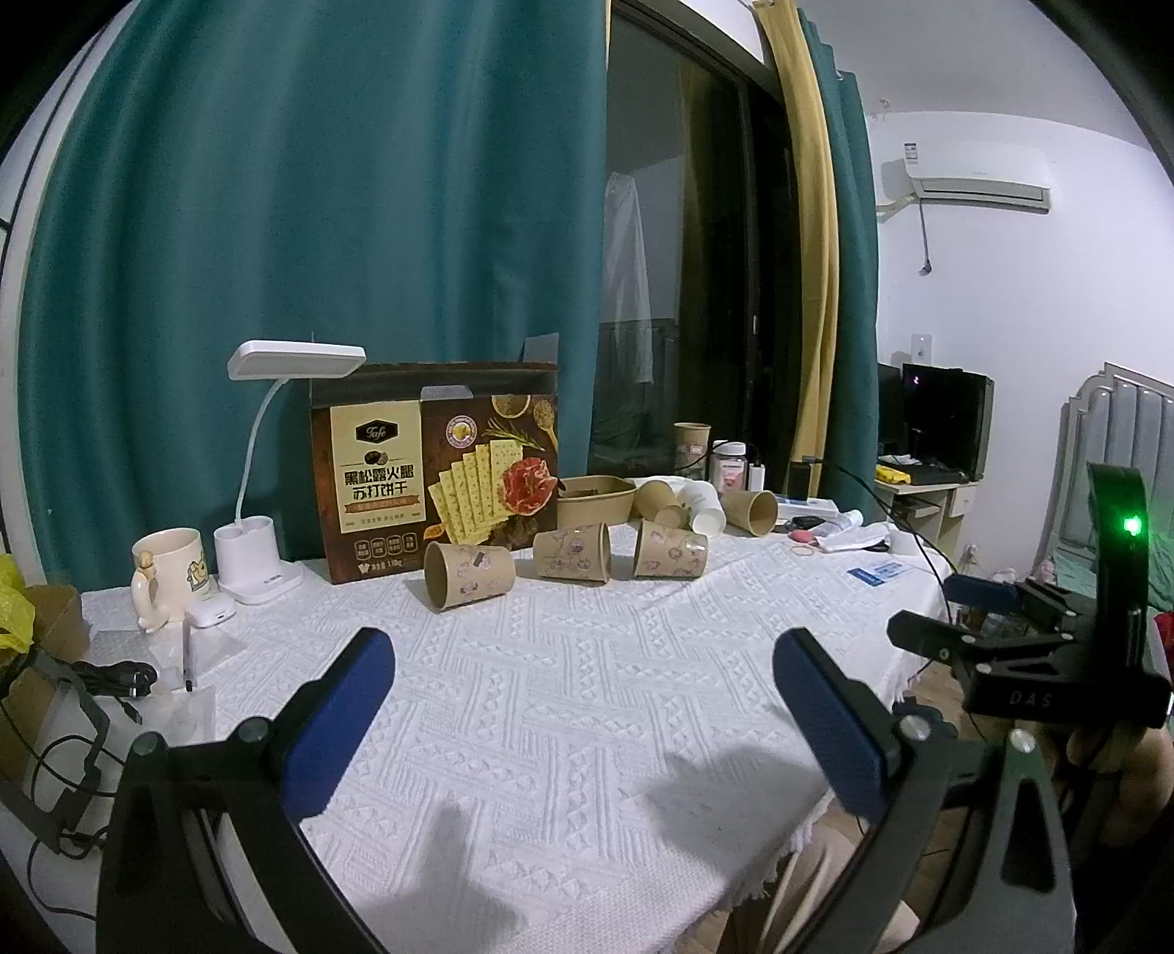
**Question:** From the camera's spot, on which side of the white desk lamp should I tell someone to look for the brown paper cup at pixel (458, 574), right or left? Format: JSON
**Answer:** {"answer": "right"}

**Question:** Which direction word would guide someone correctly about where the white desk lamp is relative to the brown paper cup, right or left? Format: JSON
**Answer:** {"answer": "left"}

